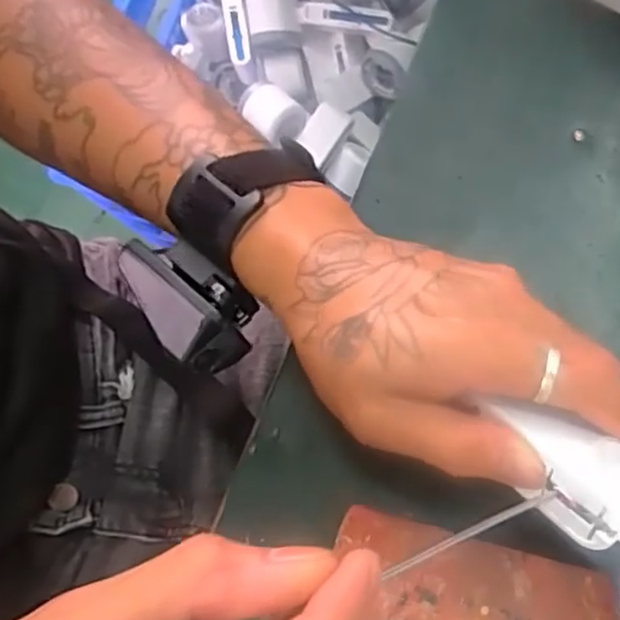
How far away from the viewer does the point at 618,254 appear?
0.924ft

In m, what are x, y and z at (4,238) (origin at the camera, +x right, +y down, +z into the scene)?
(-0.167, -0.038, 0.429)

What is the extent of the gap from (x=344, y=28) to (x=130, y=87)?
51.7 cm

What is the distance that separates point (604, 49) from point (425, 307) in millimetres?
188

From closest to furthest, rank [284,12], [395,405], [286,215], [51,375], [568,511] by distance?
[568,511] → [395,405] → [286,215] → [51,375] → [284,12]

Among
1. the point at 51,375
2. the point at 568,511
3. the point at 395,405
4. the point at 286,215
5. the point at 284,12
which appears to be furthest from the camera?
the point at 284,12

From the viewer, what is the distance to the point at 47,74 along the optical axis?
318 millimetres

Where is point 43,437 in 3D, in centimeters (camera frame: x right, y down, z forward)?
(-13.9, 7.3, 39.5)

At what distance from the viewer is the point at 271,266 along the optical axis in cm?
27.2

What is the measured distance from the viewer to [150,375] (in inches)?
17.32

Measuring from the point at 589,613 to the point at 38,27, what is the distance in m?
0.329

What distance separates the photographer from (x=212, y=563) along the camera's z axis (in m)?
0.159

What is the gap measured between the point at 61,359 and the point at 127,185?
0.467 ft

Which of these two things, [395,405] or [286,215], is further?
[286,215]

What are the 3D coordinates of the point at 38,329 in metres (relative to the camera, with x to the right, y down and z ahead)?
(-0.140, 0.013, 0.395)

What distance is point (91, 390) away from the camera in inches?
17.11

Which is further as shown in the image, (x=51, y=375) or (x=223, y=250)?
(x=51, y=375)

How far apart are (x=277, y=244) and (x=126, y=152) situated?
0.083 m

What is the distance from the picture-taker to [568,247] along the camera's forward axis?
288 millimetres

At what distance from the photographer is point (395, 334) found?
22.4 cm

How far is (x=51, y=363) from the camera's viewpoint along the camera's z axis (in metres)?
0.402

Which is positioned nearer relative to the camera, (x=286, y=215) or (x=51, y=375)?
(x=286, y=215)

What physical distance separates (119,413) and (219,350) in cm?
16.5
